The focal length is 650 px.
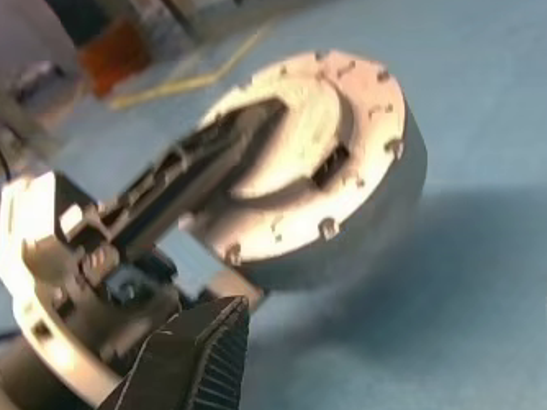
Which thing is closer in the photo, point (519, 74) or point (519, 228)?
point (519, 228)

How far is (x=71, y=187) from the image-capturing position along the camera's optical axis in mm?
263

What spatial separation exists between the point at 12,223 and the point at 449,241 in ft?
0.548

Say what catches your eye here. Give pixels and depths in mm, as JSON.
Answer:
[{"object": "housing", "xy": [311, 173], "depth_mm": 196}]

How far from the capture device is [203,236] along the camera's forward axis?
218 mm

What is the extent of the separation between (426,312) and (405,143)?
0.241 ft

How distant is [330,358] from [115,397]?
186 millimetres

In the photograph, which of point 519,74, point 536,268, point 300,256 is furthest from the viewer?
point 519,74

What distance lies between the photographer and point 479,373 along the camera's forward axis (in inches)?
8.10

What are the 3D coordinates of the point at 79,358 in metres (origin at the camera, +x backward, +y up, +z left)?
(-0.196, -0.045, 0.057)

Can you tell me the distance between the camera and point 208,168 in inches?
8.03

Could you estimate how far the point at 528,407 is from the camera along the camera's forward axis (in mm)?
187

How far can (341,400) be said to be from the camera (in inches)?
9.14

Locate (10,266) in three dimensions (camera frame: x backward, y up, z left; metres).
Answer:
(-0.224, -0.021, 0.087)

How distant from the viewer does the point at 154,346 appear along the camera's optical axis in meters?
0.081

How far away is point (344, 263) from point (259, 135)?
0.048 meters

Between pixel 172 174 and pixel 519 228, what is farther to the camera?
pixel 519 228

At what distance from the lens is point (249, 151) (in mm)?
208
